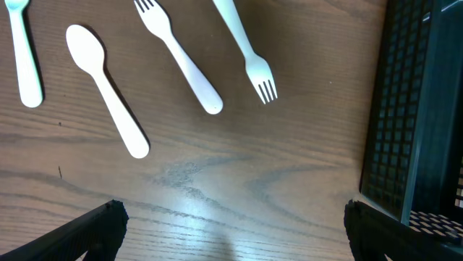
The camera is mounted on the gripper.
- What is the remaining forward travel for the fingers to reach the white plastic handle at 137,145? Give it in cm. Use a full sentence.
- Along the tool axis, the white plastic handle at 137,145 sits beyond the tool tip by 16.0 cm.
- Lining up with the fork at 257,68 — what's the left/right and up/down move for the gripper? Give it in cm. Use a full sentence.
- The end effector points straight at the fork at 257,68 after shifting 2.8 cm right and 1.8 cm up.
- Along the tool's pointing axis, how far past the tip is the black basket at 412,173? Give it in cm. Use a full sentence.
- Moving straight along its axis, the tool tip reaches the level of the black basket after 9.2 cm.
- what depth is the fork at 257,68 at
Give it in cm. Use a full sentence.
- Relative to the camera, the fork at 257,68 sits at a depth of 26.6 cm.
- State whether the white spoon at 85,48 appears left or right of the gripper. Use a full sentence.
- To bring the tool in line with the white spoon at 85,48, nudge it left.
- Where's the black basket relative to the claw, left or right? Use a full sentence.
- To center on the black basket, the arm must translate right.
